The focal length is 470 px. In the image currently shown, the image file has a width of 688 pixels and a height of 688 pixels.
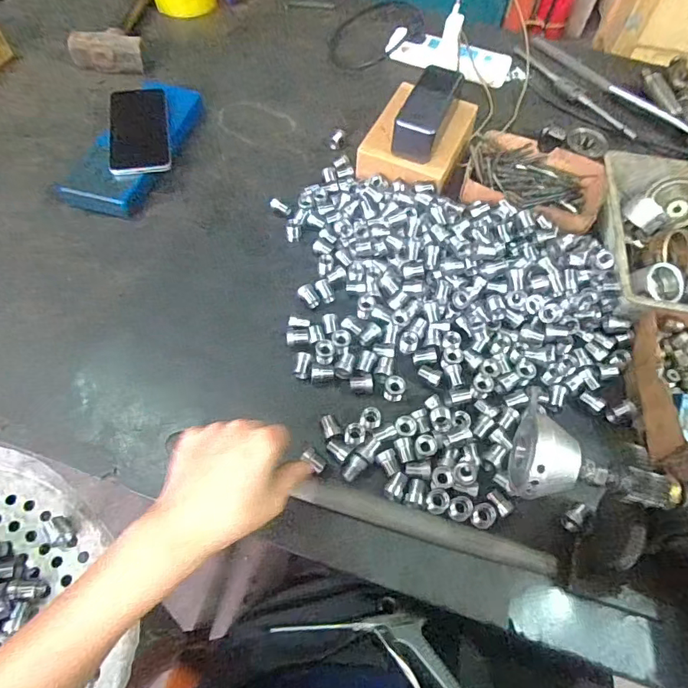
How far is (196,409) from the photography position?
47.8 centimetres

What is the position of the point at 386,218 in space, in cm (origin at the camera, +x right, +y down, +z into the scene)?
(5.2, -15.3, 57.5)

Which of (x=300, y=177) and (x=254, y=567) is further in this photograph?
(x=254, y=567)

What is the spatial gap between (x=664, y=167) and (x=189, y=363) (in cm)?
63.6

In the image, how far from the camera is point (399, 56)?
31.84 inches

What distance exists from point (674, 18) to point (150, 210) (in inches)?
80.43

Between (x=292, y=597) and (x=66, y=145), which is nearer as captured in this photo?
(x=292, y=597)

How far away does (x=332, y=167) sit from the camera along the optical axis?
2.154 feet

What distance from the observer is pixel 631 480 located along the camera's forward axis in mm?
295

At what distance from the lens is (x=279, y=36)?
0.832m

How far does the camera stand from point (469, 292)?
0.534 m

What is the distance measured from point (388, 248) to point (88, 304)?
35.1cm

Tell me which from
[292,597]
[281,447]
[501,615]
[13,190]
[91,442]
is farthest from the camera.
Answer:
[13,190]

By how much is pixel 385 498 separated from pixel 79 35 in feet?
2.694

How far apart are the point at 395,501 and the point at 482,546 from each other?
85 millimetres

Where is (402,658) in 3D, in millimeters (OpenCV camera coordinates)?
(59, 318, 478)

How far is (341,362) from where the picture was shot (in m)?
0.498

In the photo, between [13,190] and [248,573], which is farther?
[248,573]

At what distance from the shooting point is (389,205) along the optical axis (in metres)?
0.582

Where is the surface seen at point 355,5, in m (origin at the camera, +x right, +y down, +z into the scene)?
(0.022, -0.638, 0.893)

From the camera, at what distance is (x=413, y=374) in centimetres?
50.6

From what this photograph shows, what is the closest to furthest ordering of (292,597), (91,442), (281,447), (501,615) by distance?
(281,447), (501,615), (91,442), (292,597)

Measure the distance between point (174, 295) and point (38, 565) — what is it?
0.302 m
